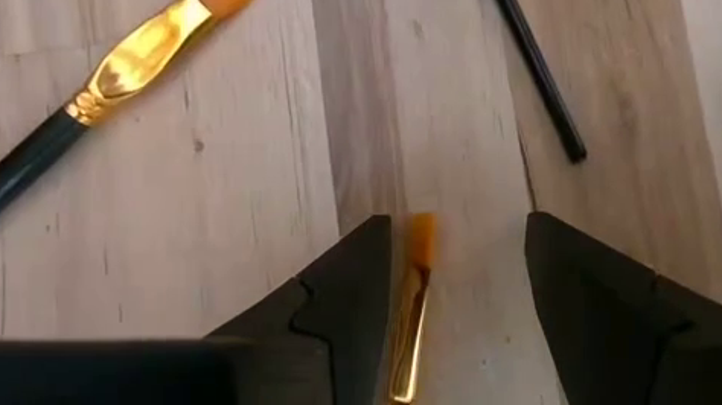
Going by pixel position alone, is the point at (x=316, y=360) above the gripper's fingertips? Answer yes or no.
no

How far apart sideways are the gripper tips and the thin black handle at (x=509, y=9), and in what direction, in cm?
right by 1.1 centimeters

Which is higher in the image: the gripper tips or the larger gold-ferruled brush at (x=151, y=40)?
the larger gold-ferruled brush at (x=151, y=40)

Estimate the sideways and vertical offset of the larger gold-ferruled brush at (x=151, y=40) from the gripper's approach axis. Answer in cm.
left by 7.3 centimeters, up by 3.8 centimeters

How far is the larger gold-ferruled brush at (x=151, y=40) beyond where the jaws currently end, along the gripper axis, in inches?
0.8 inches

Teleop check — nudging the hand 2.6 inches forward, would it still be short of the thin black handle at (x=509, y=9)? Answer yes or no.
no

